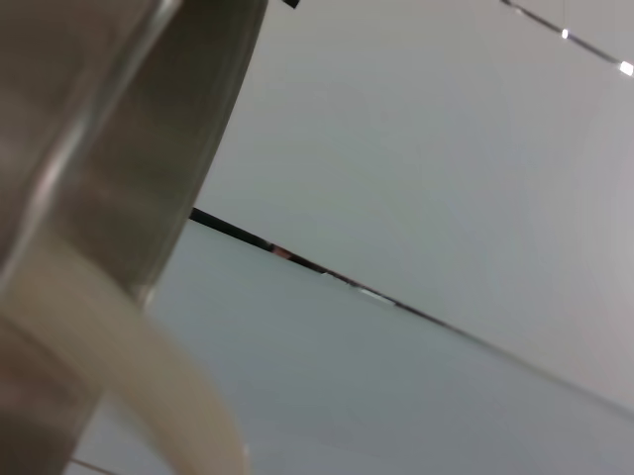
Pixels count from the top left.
The spot at pixel (379, 63) appears at a camera distance of 71.1cm.
The spot at pixel (356, 178) appears at a camera distance of 78.2cm.
The spot at pixel (457, 370) appears at a camera distance of 78.1cm.
The spot at pixel (300, 65) appears at a camera distance of 72.4cm.
The spot at pixel (251, 370) appears at a camera distance of 65.4cm.
